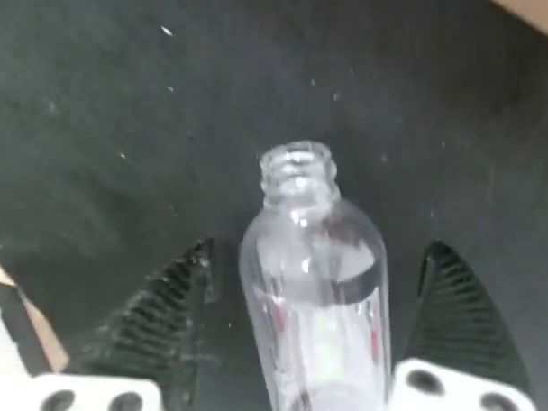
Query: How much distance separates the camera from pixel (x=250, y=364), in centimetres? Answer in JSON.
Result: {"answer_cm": 16.2}
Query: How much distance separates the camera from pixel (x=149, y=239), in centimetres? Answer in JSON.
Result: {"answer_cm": 13.1}
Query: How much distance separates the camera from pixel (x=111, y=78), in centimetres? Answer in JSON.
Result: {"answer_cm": 10.8}
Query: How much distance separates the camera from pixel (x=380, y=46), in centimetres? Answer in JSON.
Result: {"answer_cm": 11.2}
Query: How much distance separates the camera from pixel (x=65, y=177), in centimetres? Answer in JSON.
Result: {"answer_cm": 11.8}
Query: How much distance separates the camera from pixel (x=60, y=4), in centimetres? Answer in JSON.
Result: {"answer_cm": 9.8}
